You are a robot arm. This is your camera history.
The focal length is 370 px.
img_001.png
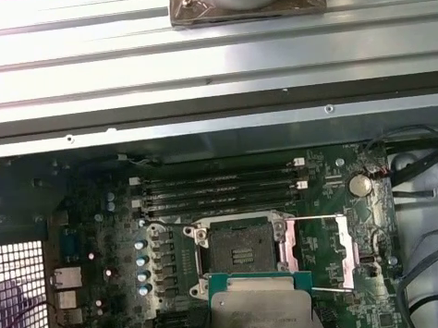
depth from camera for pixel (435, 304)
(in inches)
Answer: 13
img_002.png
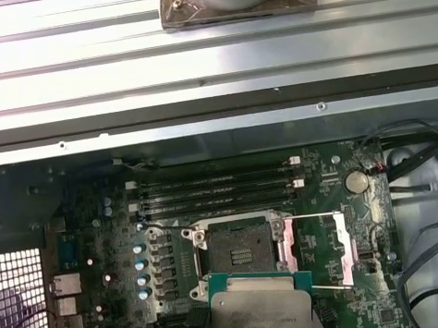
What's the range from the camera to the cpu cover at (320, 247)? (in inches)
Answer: 13
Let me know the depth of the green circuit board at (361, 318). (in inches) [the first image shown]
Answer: 12
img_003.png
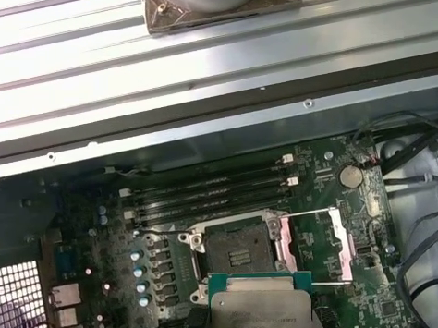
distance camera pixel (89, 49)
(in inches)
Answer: 15
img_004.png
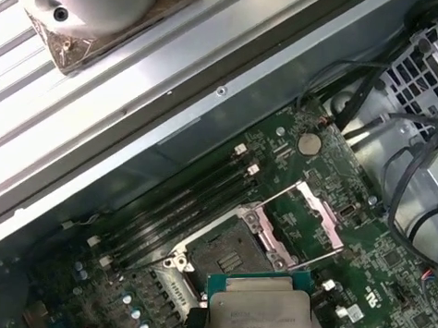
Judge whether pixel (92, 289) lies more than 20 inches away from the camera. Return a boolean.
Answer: false
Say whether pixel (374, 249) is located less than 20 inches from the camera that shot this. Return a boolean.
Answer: true
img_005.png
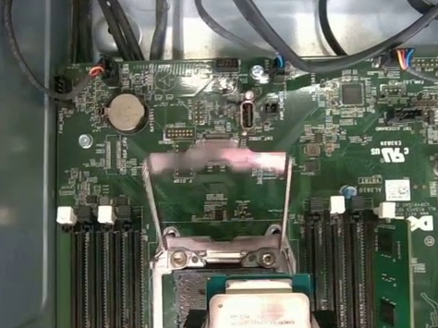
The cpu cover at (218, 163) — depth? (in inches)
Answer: 8
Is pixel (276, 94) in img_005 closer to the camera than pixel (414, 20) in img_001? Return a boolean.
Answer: true
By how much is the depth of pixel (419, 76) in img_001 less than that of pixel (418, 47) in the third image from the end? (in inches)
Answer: 7
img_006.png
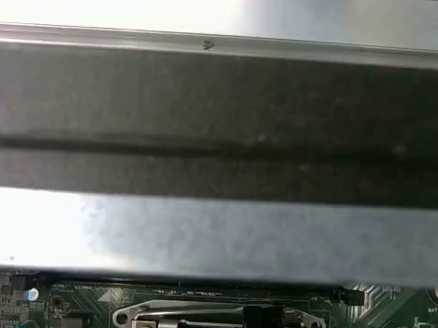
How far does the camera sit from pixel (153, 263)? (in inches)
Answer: 1
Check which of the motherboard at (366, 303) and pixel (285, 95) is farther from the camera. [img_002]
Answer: motherboard at (366, 303)
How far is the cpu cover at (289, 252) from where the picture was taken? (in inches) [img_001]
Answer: 12
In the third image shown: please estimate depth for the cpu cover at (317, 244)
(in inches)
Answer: 13
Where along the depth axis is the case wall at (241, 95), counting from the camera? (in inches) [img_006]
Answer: 1
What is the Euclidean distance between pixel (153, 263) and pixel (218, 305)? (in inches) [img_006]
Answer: 6
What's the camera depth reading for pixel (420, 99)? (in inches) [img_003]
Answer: 10
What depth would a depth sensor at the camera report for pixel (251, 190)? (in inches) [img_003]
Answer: 13
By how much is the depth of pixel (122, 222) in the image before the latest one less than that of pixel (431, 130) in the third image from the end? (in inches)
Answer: 4
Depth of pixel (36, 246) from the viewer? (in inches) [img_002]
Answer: 12
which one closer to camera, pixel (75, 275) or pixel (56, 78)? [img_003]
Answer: pixel (75, 275)
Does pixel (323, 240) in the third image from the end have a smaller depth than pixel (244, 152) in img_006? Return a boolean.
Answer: false
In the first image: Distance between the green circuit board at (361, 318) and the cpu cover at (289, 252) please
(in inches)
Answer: 4
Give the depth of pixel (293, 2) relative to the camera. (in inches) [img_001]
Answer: 15
